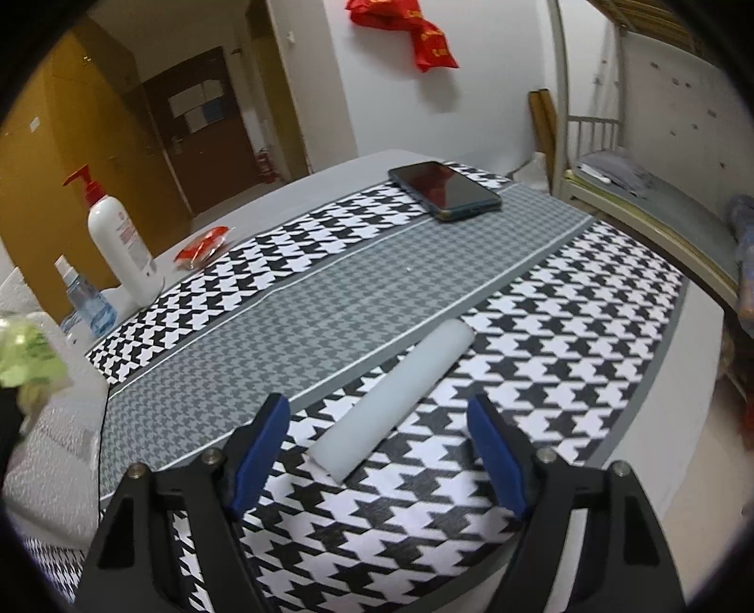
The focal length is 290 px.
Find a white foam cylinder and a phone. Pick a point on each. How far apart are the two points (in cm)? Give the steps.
White foam cylinder: pixel (349, 441), depth ≈ 12.6 cm
Phone: pixel (448, 194), depth ≈ 27.6 cm
Offset across the image ≈ 20.7 cm
Depth offset = 27.6 - 12.6 = 15.0 cm
Distance = √(offset across the image² + depth offset²) = √(20.7² + 15.0²) = 25.6 cm
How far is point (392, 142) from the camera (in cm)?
119.9
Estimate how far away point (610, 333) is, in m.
0.145
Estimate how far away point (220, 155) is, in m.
2.749
